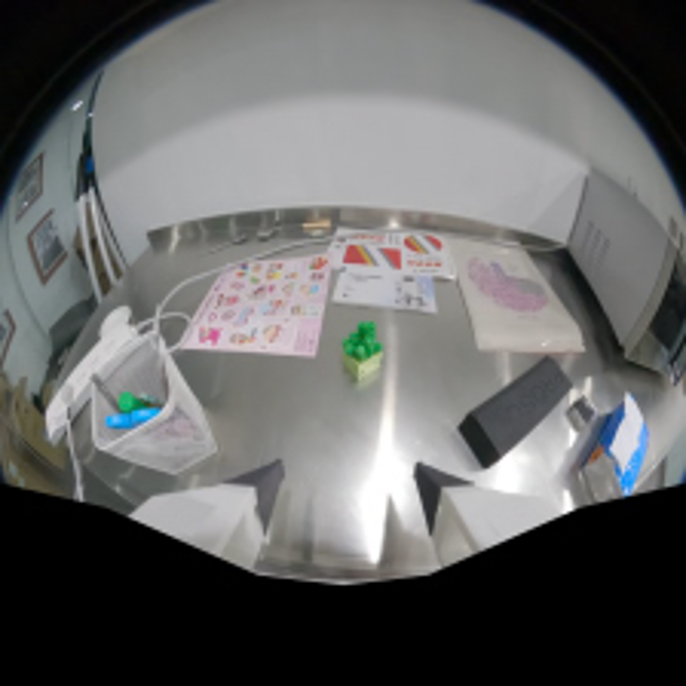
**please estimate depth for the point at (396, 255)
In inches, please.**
17.6 in

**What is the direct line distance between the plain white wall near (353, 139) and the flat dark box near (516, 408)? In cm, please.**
50.9 cm

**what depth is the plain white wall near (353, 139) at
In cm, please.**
39.4 cm

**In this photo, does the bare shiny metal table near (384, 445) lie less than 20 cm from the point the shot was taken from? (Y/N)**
N

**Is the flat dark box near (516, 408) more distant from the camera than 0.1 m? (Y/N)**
Y

